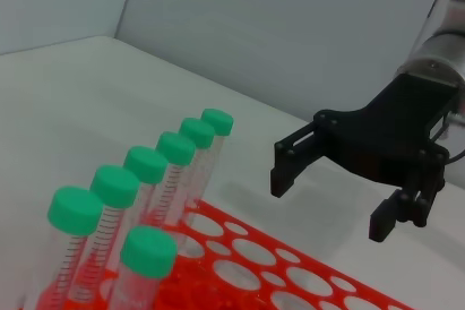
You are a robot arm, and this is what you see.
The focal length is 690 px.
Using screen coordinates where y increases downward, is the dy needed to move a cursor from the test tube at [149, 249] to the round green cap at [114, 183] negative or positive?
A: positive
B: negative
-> B: negative
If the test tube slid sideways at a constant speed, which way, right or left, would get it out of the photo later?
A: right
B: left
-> A: right
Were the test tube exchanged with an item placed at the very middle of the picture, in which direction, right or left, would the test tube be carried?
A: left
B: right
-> B: right
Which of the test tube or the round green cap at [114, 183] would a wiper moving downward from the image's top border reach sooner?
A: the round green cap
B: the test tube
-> A: the round green cap
